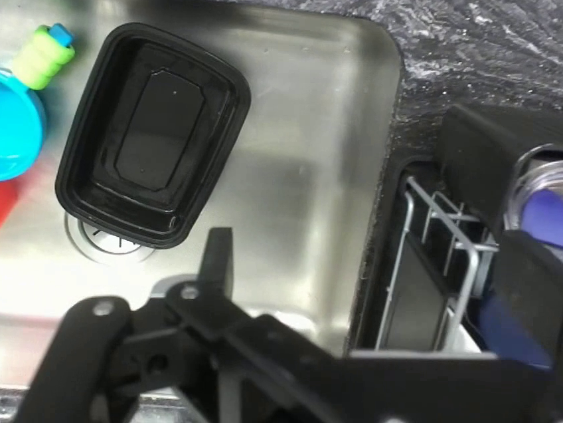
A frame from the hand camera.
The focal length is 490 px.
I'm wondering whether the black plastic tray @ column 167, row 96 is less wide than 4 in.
No

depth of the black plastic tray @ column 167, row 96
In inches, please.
About 21.1 in.

